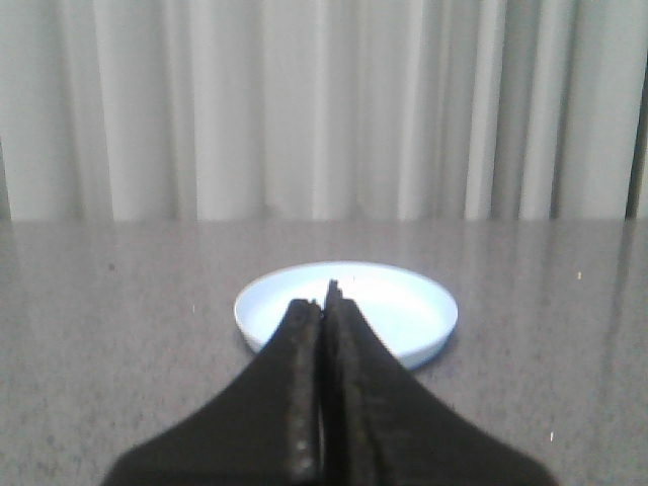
plate position in the image ... (405,309)
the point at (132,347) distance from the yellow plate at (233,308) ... Not in the image
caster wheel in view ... NO
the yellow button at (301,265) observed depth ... No yellow button in view
